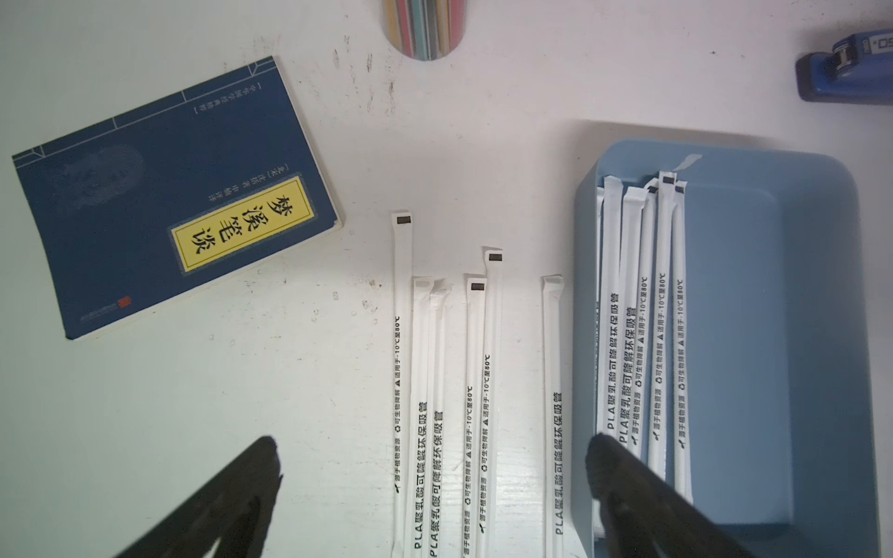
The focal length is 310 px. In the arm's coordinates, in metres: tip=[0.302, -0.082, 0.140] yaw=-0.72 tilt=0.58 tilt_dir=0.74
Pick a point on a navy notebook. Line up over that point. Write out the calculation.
Navy notebook: at (184, 189)
Going straight down, the gripper lands at: (428, 371)
Error right in the picture ≈ -0.168 m
Error up in the picture ≈ 0.120 m
Picture right, in the arm's axes = (cos(yaw), sin(yaw)) = (cos(-0.72), sin(-0.72)) = (0.752, -0.659)
Picture up, in the arm's axes = (-sin(yaw), cos(yaw)) = (0.659, 0.752)
Move = error right × picture right + error up × picture up = -0.168 × (0.752, -0.659) + 0.120 × (0.659, 0.752) = (-0.047, 0.201) m
Target = tip + move = (0.302, -0.082) + (-0.047, 0.201) = (0.255, 0.119) m
Distance to move = √((-0.047)² + 0.201²) = 0.206 m
Lined up to begin with (within 0.02 m)? 0.206 ≥ 0.02, so no
